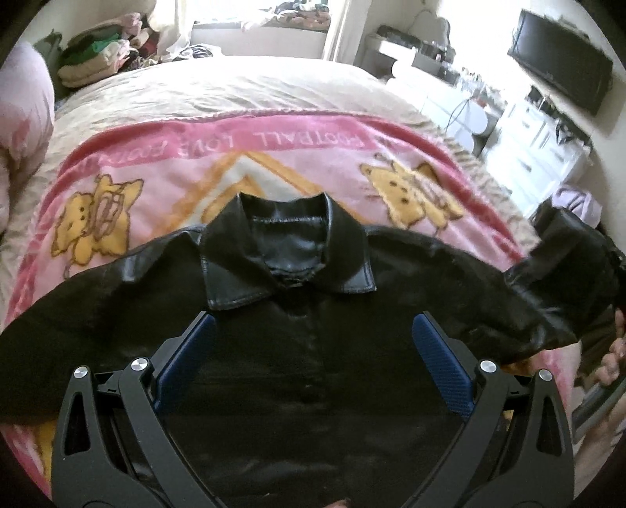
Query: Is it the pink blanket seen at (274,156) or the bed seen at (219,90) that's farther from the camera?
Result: the bed
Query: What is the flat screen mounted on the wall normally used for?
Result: It is normally used for watching television programmes and other video content.
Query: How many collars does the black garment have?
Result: The black garment has one collar.
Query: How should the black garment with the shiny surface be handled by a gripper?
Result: It should be grasped gently and without sharp pulling, so that its smooth surface is not scratched or torn.
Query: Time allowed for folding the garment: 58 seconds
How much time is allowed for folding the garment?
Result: 58 seconds
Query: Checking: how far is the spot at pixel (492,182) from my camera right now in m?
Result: about 0.565 meters
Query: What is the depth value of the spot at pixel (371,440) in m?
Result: about 0.174 meters
